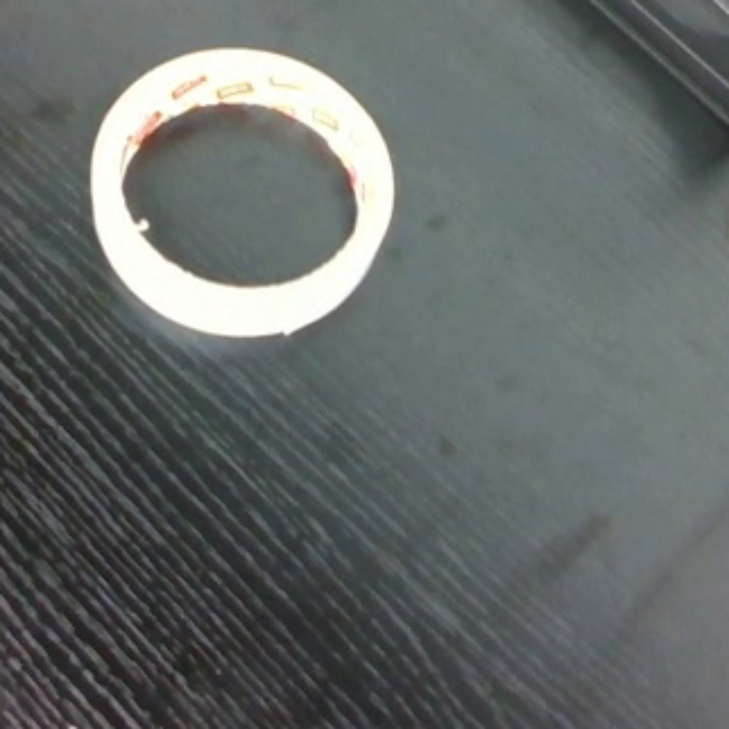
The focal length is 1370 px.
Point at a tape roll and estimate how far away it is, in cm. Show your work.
Location: (243, 191)
Edge pixels: (93, 193), (392, 193)
Span in the image = 392 − 93 = 299 px
True span ≈ 9.4 cm
Distance = focal length × true span / span in the image = 1370 × 9.4 / 299 = 43.1 cm
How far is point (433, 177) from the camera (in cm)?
46.1
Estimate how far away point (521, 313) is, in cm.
44.7
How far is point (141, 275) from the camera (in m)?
0.419
